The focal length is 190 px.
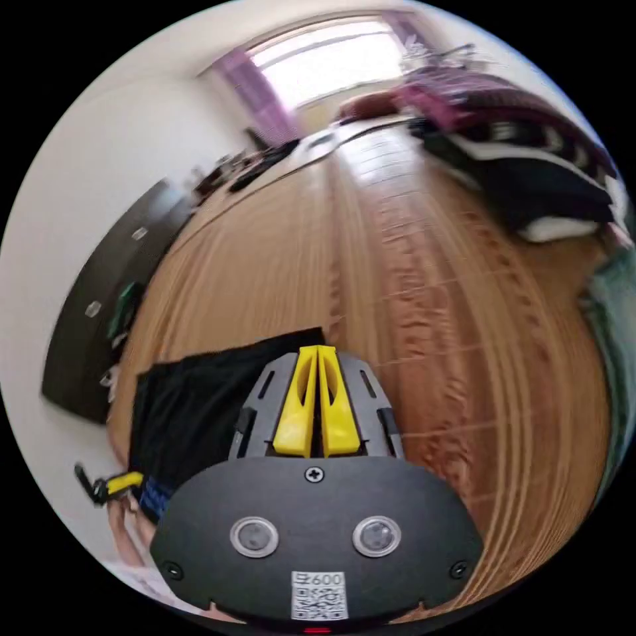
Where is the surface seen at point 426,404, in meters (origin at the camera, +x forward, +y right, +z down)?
(0.088, 0.062, 0.048)

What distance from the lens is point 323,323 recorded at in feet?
0.47

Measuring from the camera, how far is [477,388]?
78 millimetres

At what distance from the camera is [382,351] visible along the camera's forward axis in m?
0.12

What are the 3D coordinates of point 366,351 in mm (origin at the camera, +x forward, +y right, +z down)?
(119, 32, 22)

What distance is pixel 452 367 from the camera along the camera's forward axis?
9.1 centimetres

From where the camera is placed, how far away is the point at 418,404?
91 mm

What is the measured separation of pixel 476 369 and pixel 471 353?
0.01m

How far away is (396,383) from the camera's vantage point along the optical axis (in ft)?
0.33

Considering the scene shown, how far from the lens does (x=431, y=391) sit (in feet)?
0.30

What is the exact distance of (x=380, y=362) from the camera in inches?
4.41

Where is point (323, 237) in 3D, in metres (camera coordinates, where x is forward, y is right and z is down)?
(0.209, 0.006, -0.094)

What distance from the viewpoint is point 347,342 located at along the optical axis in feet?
0.42
